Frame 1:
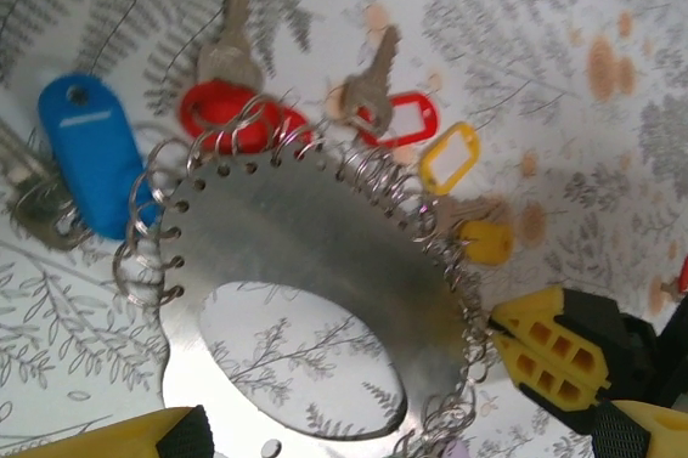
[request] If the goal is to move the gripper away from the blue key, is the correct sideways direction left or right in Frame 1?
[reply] Right.
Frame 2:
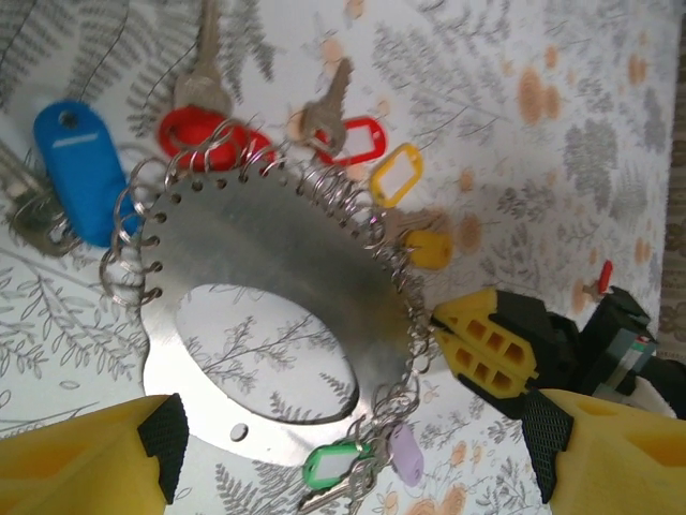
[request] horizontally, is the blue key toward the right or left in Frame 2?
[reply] Left.
